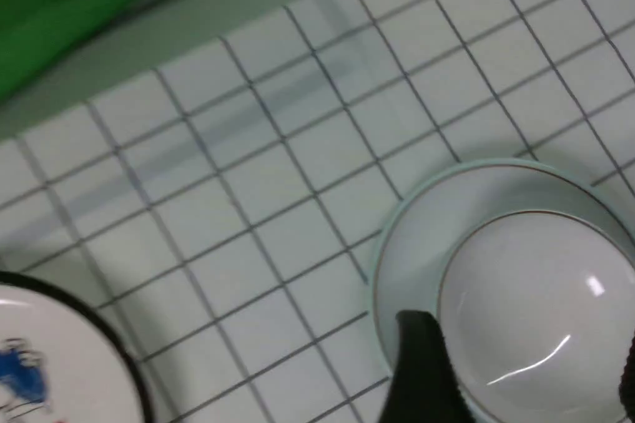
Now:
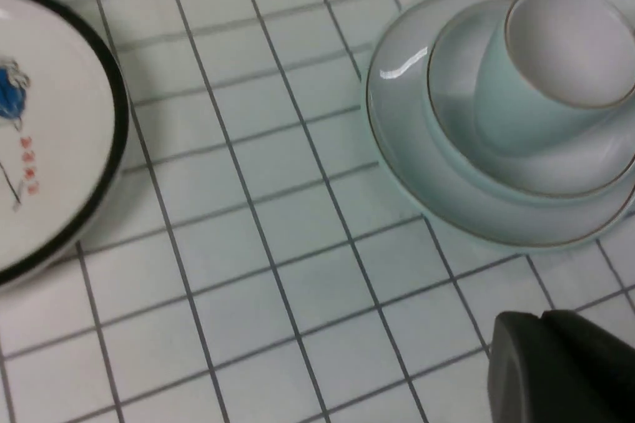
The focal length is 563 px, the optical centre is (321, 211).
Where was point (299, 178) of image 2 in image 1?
[324, 406]
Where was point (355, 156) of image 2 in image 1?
[373, 369]
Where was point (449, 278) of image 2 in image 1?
out of view
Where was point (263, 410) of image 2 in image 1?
out of view
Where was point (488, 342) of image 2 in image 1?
out of view
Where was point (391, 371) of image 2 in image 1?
out of view
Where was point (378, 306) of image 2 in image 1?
out of view
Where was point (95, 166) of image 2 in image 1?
out of view
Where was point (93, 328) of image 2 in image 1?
out of view
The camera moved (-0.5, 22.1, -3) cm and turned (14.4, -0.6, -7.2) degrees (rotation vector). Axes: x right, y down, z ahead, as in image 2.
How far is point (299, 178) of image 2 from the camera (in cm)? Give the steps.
In image 1: (324, 406)
Lens distortion: small
With the camera's turn undone = (324, 406) rotated by (-14.4, 0.6, 7.2) degrees = (293, 582)
Shift in y = 582 - 178 = 404 px
Pixels from centre = 582 - 211 = 371 px
Depth = (focal length * move down - pixels from centre * move ahead) / shift = (563 * 22.1 - 371 * (-3)) / 404 = (12442.3 - (-1113)) / 404 = 13555.3 / 404 = 33.6 cm
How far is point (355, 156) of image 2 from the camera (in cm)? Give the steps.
In image 1: (373, 369)
Lens distortion: small
With the camera's turn undone = (373, 369) rotated by (-14.4, 0.6, 7.2) degrees = (353, 544)
Shift in y = 544 - 156 = 388 px
Pixels from centre = 544 - 211 = 333 px
Depth = (focal length * move down - pixels from centre * move ahead) / shift = (563 * 22.1 - 333 * (-3)) / 388 = (12442.3 - (-999)) / 388 = 13441.3 / 388 = 34.6 cm
